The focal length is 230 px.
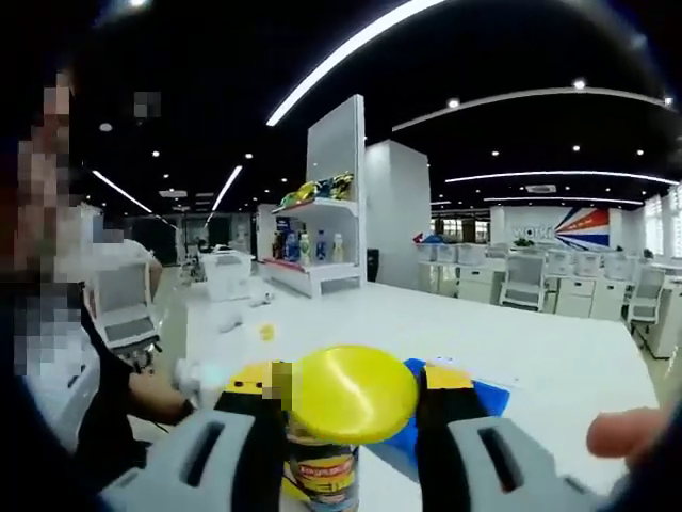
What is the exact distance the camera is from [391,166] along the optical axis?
3.038 m

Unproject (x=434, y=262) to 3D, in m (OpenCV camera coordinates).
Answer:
(1.016, 0.084, 2.683)

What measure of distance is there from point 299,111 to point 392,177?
1.655 m

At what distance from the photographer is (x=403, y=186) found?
3204 mm

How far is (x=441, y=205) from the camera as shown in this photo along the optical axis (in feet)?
18.241

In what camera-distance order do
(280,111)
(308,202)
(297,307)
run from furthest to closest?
(280,111) > (308,202) > (297,307)

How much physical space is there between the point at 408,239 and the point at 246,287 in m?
2.603

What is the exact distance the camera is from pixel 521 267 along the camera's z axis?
1.778 m

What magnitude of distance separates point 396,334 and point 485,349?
0.300 m

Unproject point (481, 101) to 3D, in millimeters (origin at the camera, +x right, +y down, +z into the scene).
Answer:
(1540, -1856, 1890)

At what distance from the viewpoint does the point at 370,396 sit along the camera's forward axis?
0.079m

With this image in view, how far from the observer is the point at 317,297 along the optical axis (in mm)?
1179

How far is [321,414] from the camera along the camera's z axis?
2.76 inches

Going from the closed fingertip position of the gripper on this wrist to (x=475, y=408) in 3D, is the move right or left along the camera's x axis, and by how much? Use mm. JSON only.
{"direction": "right", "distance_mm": 32}

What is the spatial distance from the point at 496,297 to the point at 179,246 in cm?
744.1

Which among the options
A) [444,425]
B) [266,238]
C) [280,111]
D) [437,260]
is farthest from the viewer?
[266,238]

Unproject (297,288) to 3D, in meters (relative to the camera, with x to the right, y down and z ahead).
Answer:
(-0.328, 0.192, 1.300)

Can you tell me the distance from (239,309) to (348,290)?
649 millimetres

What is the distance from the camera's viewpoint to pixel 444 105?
222.4cm

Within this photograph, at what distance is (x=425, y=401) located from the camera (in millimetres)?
70

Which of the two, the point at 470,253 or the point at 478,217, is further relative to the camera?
the point at 478,217

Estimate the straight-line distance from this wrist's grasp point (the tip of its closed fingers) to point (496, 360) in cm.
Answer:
56.1

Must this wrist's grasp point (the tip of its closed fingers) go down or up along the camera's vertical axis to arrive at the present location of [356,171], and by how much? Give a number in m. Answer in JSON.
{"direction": "up", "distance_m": 0.588}

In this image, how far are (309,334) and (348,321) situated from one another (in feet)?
0.589

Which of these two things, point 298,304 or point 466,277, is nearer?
point 298,304

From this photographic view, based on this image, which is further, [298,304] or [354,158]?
[354,158]

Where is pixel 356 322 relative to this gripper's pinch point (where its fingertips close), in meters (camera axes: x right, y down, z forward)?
(0.002, 0.198, 0.704)
